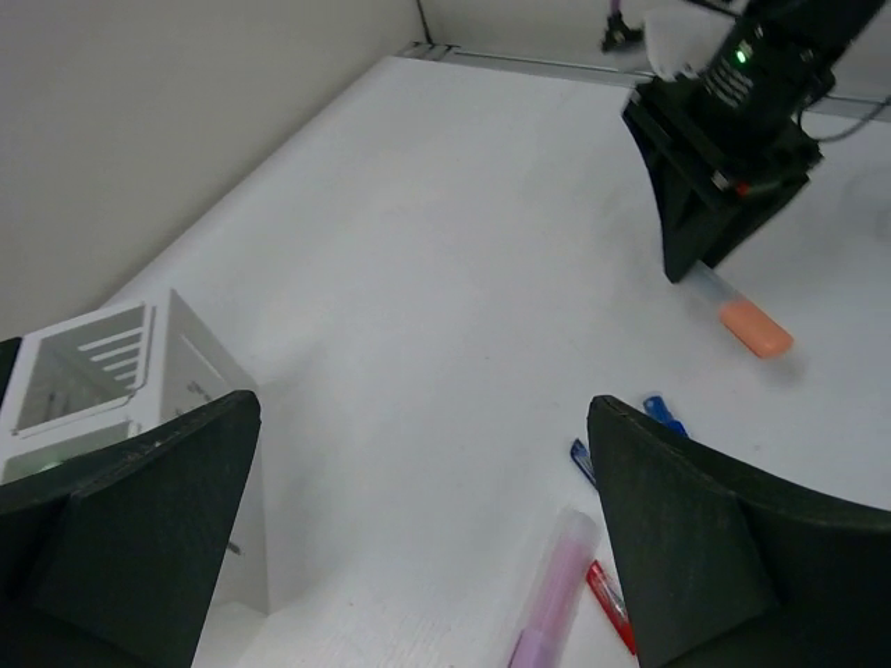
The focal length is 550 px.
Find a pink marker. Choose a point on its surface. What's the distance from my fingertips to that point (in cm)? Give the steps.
Where the fingertips would meet: pixel (419, 404), depth ≈ 14.9 cm
Pink marker: pixel (543, 639), depth ≈ 30.8 cm
Forward = object depth - fingertip depth = 30.8 - 14.9 = 15.9 cm
Right of the fingertips ≈ 6.5 cm
Down from the fingertips ≈ 15.3 cm
Distance = √(forward² + right² + down²) = √(15.9² + 6.5² + 15.3²) = 23.0 cm
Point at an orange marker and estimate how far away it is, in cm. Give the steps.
Location: (741, 316)
Opposite edges: (689, 273), (783, 353)
Size in pixels = √((783 - 689)² + (353 - 273)²) = 123 px
Real size ≈ 8.4 cm
Depth = focal length · real size / size in pixels = 550 · 8.4 / 123 = 37.6 cm
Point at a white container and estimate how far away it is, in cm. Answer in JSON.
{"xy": [103, 376], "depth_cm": 39.2}
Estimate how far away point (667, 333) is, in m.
0.410
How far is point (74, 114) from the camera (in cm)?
49.3
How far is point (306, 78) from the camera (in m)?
0.685
